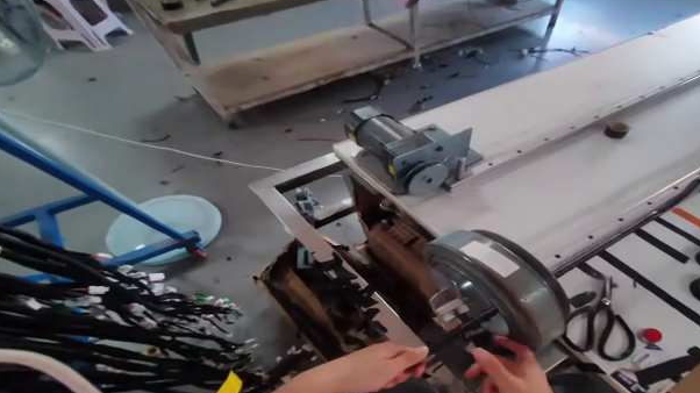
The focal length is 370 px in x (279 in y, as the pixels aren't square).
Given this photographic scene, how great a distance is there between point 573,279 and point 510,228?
0.503ft

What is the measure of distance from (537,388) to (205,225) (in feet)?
5.582

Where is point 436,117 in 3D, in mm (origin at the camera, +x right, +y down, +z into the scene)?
(206, -238, 873)

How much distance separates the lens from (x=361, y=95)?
242.4 centimetres

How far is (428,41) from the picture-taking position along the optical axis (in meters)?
2.462

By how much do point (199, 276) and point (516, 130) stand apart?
1.525 meters

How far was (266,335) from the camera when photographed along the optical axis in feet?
4.869

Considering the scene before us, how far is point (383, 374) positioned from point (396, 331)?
186 millimetres

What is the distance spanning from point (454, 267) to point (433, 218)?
23.0cm

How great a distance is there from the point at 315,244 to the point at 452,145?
0.344m

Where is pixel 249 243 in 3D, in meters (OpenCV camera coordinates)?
(-0.453, 0.299, 1.810)

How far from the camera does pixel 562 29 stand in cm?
256.6

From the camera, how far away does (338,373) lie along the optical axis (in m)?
0.341

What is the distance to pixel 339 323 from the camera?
1014 mm

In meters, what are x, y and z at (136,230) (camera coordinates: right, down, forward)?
(-1.004, 0.236, 1.991)

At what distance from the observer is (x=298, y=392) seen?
0.331 metres

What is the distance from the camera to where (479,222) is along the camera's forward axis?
0.630 metres

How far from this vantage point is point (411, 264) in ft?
2.804
